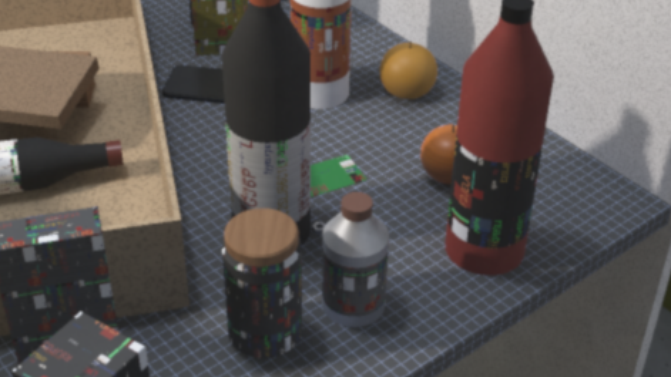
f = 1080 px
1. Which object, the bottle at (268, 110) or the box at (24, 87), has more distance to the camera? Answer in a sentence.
In terms of distance to the camera, between the bottle at (268, 110) and the box at (24, 87) the larger belongs to the box.
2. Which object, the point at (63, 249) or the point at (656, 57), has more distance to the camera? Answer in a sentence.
In terms of distance to the camera, between the point at (63, 249) and the point at (656, 57) the larger belongs to the point at (656, 57).
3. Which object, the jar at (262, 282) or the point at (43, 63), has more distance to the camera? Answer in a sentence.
In terms of distance to the camera, between the jar at (262, 282) and the point at (43, 63) the larger belongs to the point at (43, 63).
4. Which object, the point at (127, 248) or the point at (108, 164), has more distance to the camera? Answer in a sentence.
In terms of distance to the camera, between the point at (127, 248) and the point at (108, 164) the larger belongs to the point at (108, 164).
